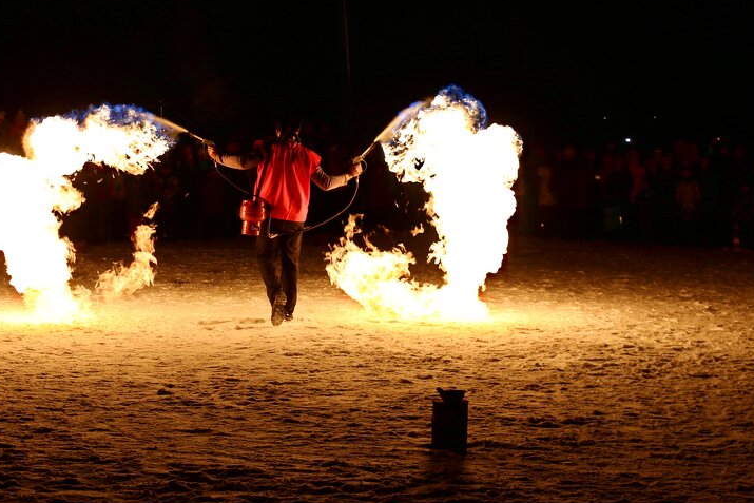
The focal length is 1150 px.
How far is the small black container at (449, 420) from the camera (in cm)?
628.9
